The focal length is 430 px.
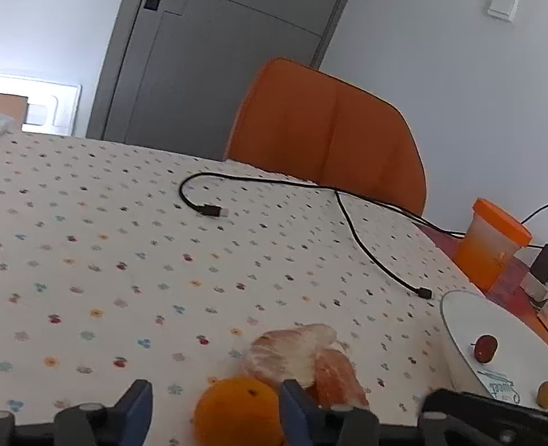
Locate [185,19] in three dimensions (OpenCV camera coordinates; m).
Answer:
(-0.314, -0.804, 1.503)

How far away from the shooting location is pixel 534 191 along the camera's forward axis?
92.8 cm

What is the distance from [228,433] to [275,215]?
1.025 feet

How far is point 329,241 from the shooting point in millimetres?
456

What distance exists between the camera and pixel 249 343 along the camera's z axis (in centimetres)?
25.8

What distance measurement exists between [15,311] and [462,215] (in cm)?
115.0

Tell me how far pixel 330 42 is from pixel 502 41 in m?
0.880

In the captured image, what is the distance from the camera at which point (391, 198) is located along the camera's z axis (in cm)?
89.7

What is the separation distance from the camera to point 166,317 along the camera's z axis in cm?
24.8

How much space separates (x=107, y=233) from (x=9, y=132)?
22.1 cm

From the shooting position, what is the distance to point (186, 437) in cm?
17.8

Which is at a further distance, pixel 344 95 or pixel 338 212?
pixel 344 95

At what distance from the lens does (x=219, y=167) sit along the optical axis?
531mm

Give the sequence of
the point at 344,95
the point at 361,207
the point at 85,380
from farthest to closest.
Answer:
the point at 344,95
the point at 361,207
the point at 85,380

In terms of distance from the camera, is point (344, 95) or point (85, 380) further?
point (344, 95)

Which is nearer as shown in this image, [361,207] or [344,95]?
[361,207]

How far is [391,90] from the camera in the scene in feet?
4.670

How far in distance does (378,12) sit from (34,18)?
1.299 m

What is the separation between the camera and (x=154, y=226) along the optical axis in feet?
1.113

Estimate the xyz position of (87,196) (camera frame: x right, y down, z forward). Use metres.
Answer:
(-0.159, -0.026, 0.342)

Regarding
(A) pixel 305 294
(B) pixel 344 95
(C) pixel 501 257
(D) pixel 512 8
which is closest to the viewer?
(A) pixel 305 294

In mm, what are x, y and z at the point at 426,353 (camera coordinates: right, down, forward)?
(134, 107, 337)

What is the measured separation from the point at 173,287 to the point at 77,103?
58.35 inches
